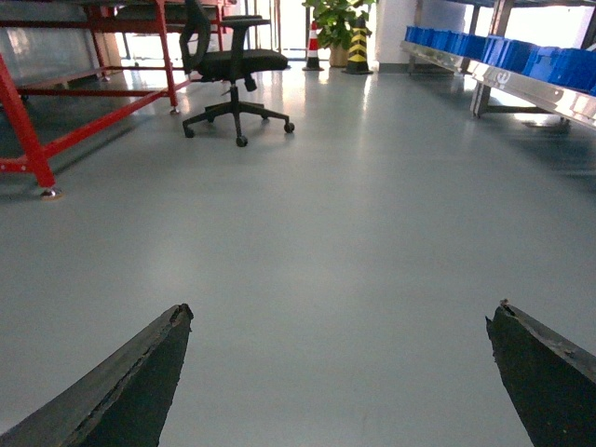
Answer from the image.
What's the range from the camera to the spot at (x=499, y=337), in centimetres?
Somewhere near 9.5 centimeters.
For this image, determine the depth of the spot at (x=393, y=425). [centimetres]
I'd say 69.3 centimeters.
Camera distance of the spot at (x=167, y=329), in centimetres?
The camera is 8.9 centimeters from the spot at (x=167, y=329).
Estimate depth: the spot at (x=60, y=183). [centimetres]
About 162.9 centimeters from the camera.
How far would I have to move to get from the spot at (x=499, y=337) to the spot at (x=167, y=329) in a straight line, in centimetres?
Roughly 8.3 centimeters.
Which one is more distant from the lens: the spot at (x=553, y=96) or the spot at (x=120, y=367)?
Looks like the spot at (x=553, y=96).
